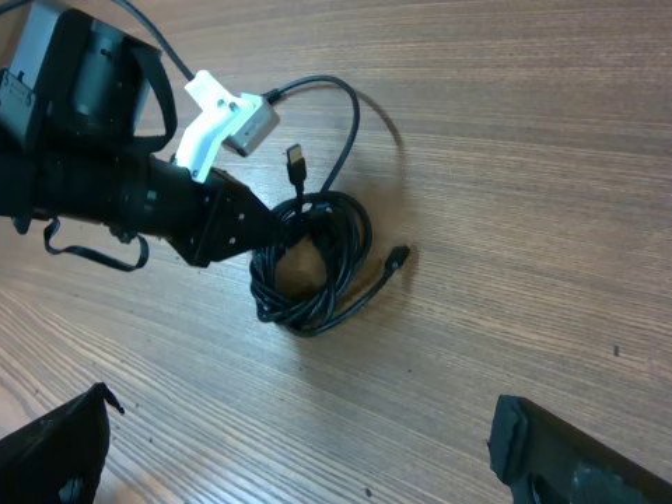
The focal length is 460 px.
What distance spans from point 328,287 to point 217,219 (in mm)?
113

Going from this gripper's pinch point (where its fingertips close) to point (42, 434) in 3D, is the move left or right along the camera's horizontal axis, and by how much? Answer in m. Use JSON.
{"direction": "left", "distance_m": 0.040}

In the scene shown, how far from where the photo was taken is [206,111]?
0.325m

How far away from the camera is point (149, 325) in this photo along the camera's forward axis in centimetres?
47.2

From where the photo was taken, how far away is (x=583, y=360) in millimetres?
308

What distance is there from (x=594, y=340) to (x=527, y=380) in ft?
0.164

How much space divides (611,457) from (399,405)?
29.0 cm

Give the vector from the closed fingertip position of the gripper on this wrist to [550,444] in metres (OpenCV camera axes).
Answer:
(0.042, -0.003, -0.018)

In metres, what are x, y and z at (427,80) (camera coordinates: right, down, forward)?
(0.082, -0.154, 0.413)

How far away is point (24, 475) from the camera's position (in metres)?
0.063

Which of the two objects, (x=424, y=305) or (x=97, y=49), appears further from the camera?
(x=424, y=305)

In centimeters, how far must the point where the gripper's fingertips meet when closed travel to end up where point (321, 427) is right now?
29.2

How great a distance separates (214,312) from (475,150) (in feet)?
0.919

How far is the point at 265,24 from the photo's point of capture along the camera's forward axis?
1.720ft

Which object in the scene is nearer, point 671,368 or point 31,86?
point 31,86

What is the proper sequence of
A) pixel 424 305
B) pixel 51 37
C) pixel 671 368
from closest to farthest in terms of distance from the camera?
pixel 51 37
pixel 671 368
pixel 424 305

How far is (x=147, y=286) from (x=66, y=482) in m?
0.442

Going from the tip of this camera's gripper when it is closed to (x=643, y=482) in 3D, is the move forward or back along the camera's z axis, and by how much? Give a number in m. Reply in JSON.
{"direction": "back", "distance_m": 0.031}

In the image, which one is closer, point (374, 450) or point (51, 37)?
point (51, 37)

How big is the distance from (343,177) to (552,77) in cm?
18.6

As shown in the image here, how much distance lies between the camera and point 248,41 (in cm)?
52.8

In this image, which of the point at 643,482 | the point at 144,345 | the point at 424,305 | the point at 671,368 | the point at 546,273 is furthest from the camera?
the point at 144,345

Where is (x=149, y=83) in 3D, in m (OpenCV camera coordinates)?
(-0.115, -0.104, 0.271)

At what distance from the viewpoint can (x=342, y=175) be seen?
1.387 feet

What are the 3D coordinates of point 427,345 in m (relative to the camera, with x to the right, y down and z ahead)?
(0.069, 0.071, 0.351)

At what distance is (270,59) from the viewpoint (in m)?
0.504

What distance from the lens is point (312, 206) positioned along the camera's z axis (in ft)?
1.342
